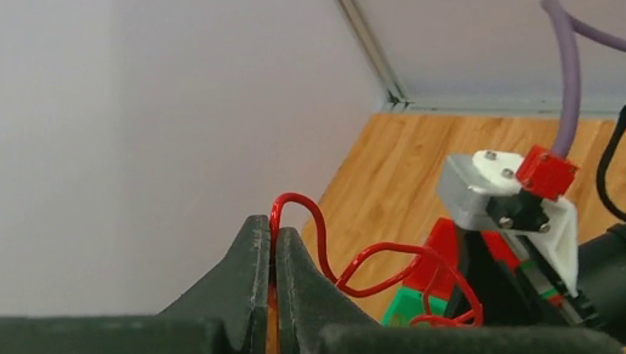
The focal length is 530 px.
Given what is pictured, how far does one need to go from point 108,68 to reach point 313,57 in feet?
1.354

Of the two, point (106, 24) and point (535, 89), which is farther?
point (535, 89)

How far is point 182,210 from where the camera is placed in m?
0.811

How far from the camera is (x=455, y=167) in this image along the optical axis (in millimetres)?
275

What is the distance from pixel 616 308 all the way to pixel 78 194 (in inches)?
24.62

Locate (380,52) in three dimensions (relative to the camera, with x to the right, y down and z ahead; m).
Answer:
(0.138, -0.259, 1.098)

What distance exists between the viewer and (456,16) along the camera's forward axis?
937 millimetres

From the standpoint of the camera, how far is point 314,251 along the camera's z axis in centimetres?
95.9

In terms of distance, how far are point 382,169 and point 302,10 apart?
0.334 metres

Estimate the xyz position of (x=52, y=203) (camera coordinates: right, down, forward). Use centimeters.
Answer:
(-34.0, 3.4, 66.0)

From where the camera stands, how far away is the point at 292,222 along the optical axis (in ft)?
3.254

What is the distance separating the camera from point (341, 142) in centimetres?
107.8

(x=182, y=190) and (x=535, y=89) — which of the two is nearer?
(x=182, y=190)

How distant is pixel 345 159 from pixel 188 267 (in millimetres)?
413

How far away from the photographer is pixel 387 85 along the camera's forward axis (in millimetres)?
1153

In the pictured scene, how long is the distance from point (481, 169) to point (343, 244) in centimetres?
68.5

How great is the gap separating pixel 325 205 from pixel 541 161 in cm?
79.5

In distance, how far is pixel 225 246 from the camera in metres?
0.883

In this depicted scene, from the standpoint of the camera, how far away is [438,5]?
0.935m

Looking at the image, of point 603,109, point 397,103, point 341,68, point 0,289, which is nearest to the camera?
point 0,289

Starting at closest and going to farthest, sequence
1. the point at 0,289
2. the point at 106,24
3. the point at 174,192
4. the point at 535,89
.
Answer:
the point at 0,289 → the point at 106,24 → the point at 174,192 → the point at 535,89

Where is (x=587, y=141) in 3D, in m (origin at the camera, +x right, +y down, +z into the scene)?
(0.426, -0.056, 0.841)

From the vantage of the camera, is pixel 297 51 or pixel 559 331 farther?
pixel 297 51
